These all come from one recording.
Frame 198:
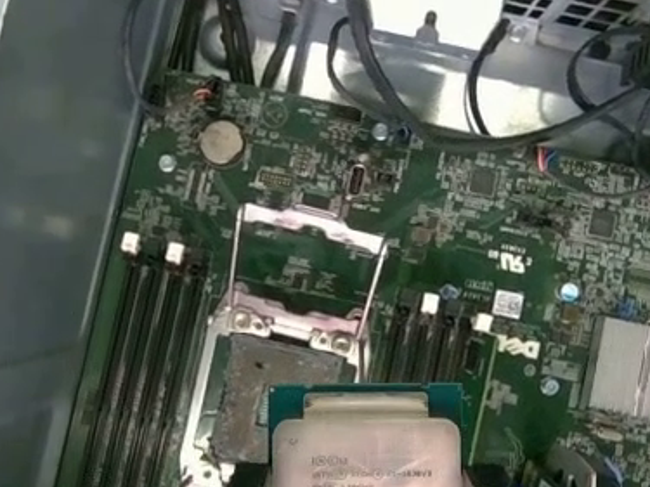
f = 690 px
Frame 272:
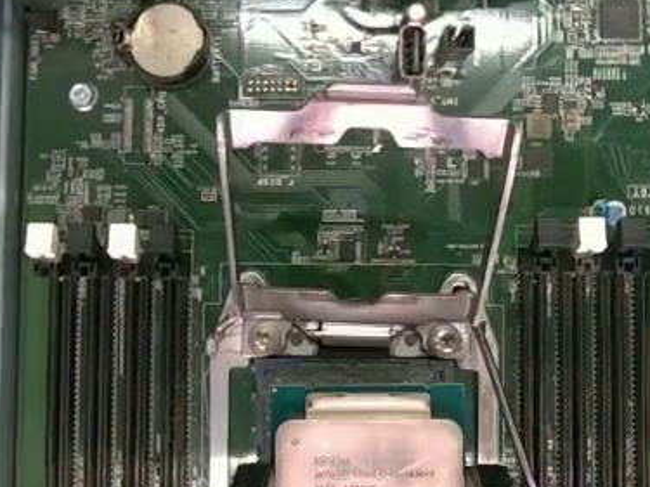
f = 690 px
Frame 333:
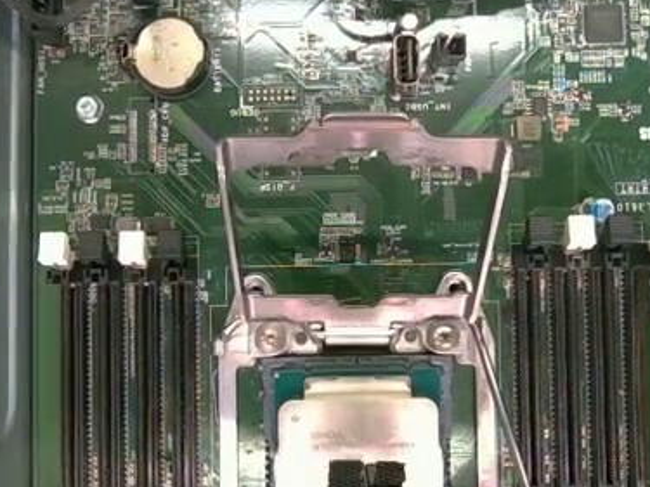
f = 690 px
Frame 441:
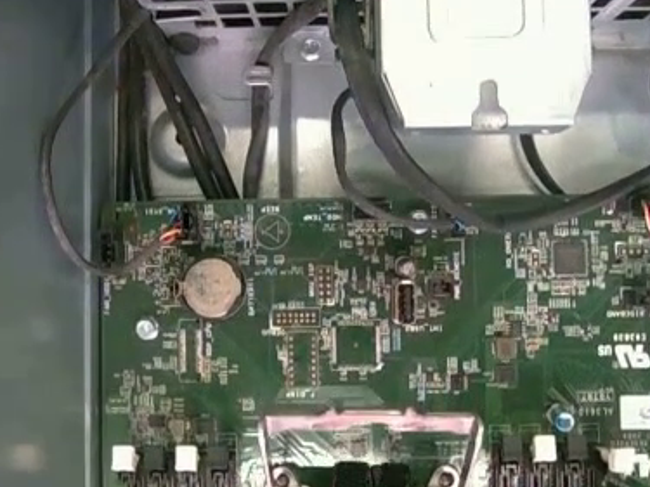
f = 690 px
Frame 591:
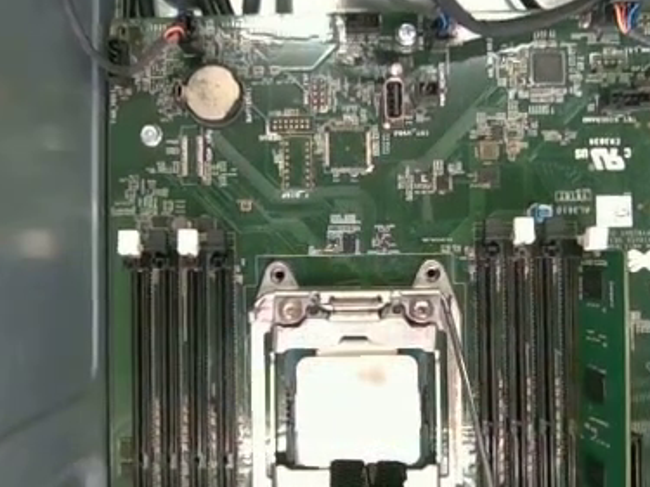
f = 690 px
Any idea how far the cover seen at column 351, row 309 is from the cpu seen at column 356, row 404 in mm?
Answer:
33mm
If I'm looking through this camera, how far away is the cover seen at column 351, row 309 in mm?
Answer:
245mm
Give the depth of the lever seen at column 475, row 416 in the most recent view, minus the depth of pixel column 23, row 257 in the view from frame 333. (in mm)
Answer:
57mm
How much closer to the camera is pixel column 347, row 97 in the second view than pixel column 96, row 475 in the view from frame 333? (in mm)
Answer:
56mm
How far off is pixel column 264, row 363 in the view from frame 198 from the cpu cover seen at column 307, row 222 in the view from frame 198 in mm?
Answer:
67mm
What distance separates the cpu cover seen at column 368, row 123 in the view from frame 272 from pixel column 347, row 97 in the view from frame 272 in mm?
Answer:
8mm
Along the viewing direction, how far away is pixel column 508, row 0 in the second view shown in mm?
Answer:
185mm
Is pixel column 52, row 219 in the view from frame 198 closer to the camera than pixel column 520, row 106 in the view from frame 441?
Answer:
no
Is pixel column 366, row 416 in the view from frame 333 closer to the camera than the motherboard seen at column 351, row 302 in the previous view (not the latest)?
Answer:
yes
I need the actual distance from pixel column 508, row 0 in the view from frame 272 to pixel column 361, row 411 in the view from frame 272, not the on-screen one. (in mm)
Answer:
116mm
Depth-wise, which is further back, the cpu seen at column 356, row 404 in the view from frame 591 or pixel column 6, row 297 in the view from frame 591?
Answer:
the cpu seen at column 356, row 404 in the view from frame 591
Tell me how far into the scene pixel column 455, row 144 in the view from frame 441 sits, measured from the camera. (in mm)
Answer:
251mm
